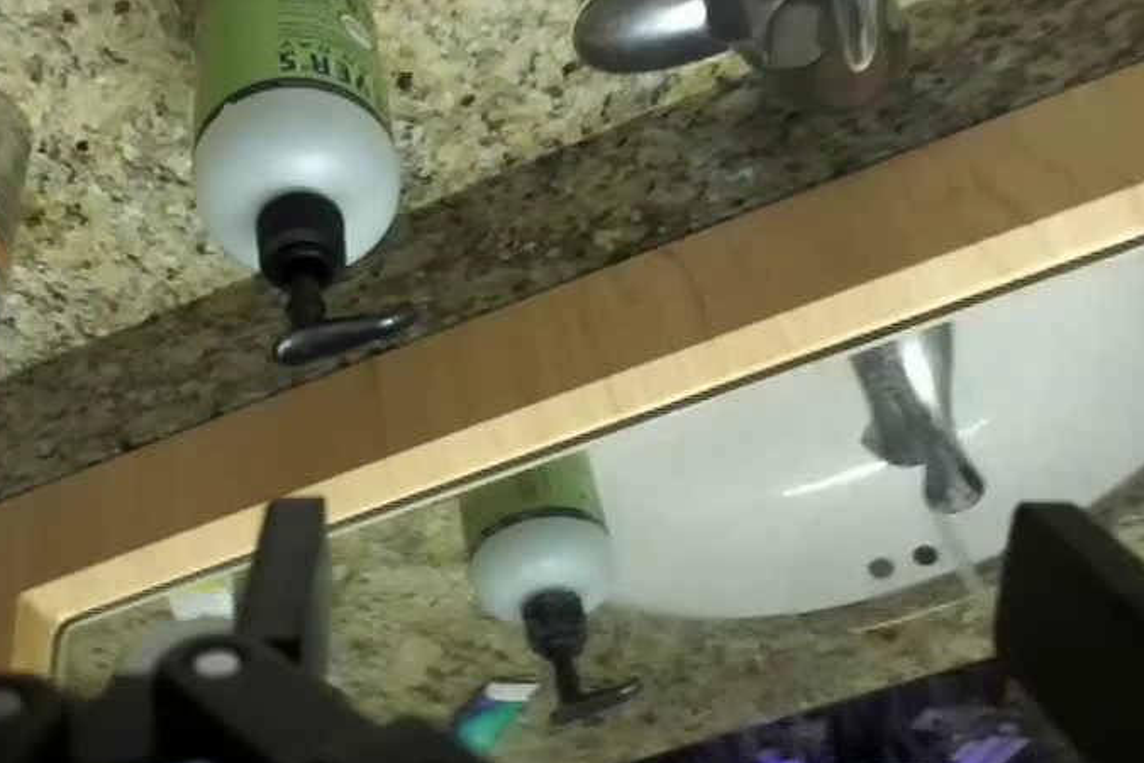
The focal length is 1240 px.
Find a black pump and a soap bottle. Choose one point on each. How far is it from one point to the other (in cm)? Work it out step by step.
Black pump: at (300, 217), depth: about 36.9 cm
Soap bottle: at (294, 141), depth: about 37.1 cm
Offset in the image plane: about 2.3 cm
Depth offset = 37.1 - 36.9 = 0.2 cm
Straight-line distance = sqrt(offset in the image plane^2 + depth offset^2) = sqrt(2.3^2 + 0.2^2) = 2.3 cm
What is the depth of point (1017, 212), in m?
0.411
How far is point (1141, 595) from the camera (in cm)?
13.1
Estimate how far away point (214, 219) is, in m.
0.390
